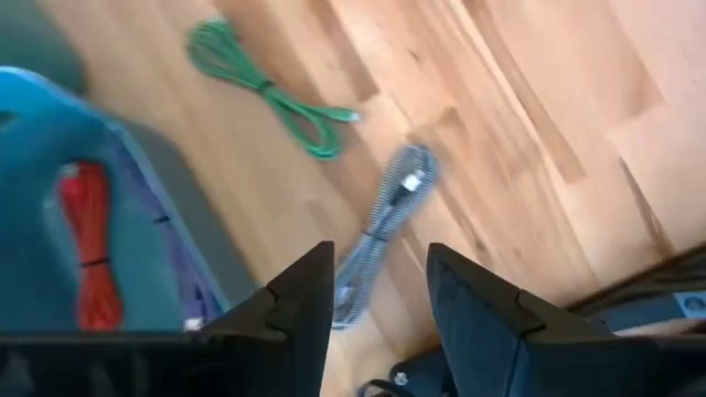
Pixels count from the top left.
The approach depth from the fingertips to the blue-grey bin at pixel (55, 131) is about 18.4 cm.
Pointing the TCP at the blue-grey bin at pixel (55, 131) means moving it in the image up.
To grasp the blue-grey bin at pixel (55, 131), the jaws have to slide left.
